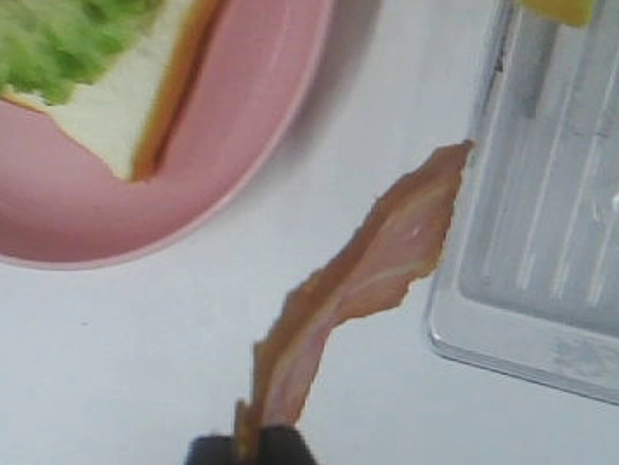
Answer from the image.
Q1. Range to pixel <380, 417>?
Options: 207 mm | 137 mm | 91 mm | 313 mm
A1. 313 mm

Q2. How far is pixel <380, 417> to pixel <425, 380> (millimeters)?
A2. 22 mm

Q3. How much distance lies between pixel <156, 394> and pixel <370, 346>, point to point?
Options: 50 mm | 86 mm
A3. 86 mm

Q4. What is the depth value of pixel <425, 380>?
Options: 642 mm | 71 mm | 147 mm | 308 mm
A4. 308 mm

